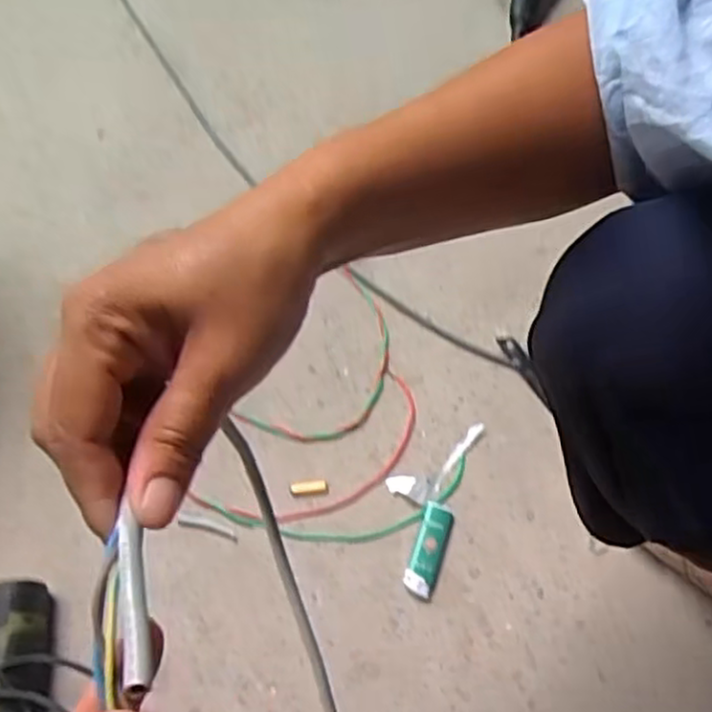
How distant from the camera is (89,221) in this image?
0.814 m

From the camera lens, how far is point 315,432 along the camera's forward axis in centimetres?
69.0

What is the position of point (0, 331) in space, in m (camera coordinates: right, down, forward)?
(-0.380, -0.026, 0.771)

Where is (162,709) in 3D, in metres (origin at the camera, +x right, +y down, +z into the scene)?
(-0.159, 0.290, 0.592)

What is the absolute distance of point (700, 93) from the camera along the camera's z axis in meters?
0.249

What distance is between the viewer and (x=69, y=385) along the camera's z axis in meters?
0.229

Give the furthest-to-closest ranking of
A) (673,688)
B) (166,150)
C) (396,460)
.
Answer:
(166,150) → (396,460) → (673,688)

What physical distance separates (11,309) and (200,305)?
25.10 inches

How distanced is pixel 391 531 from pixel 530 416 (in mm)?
170

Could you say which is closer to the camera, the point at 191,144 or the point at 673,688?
the point at 673,688

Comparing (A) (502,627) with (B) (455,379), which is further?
(B) (455,379)

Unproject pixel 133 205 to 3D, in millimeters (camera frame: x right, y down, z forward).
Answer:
(-252, -170, 815)

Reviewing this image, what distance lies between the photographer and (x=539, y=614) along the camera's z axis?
23.54 inches

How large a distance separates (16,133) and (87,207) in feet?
0.546

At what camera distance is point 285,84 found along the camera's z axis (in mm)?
885

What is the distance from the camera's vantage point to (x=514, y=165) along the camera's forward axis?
30.6 cm

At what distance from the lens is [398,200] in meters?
0.289

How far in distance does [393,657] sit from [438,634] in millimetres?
42

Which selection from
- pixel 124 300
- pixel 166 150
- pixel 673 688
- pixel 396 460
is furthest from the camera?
pixel 166 150

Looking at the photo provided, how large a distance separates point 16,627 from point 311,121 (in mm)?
621

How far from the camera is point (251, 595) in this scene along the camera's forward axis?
0.619 meters
